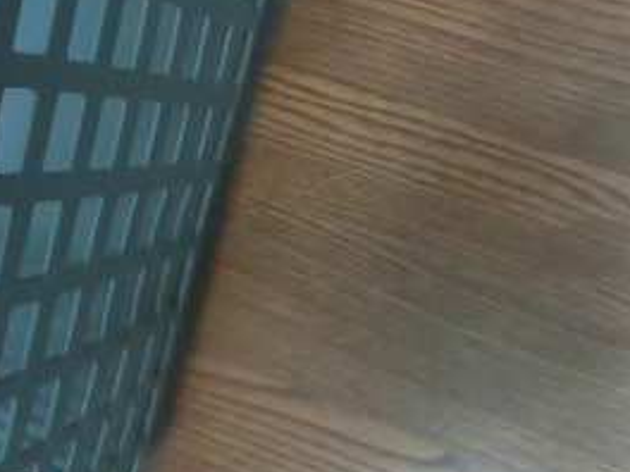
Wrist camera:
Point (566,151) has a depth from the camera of 14.1 inches.
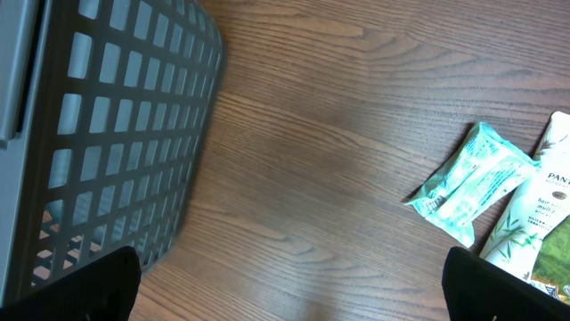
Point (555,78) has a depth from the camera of 12.0 inches.
